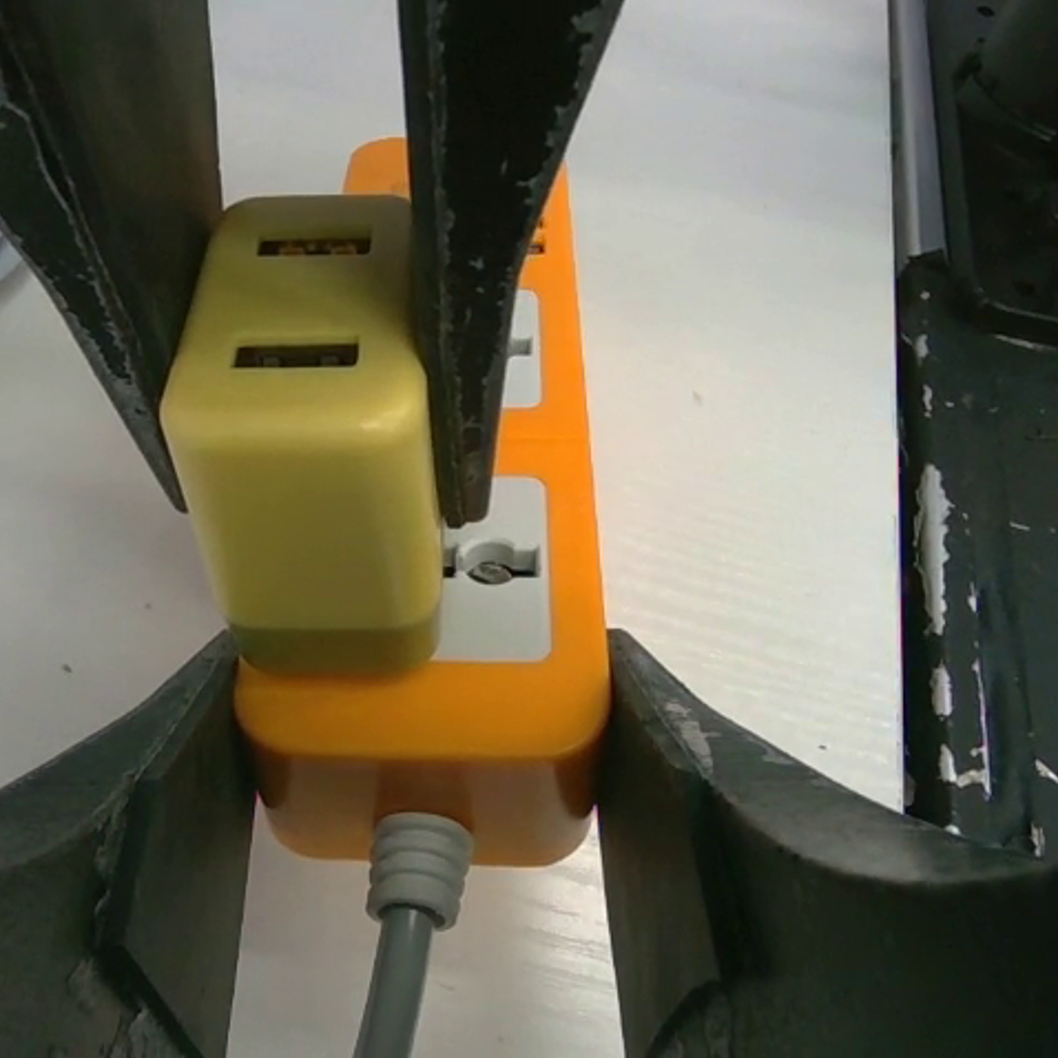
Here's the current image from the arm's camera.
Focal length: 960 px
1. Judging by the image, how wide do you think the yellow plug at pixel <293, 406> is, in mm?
24 mm
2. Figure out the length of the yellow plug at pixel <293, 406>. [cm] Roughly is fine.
6 cm
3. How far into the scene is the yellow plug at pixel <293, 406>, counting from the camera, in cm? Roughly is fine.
9 cm
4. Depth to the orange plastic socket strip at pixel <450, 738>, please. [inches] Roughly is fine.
5 in
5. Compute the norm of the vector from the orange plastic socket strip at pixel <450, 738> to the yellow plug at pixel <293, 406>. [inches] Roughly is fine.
2 in
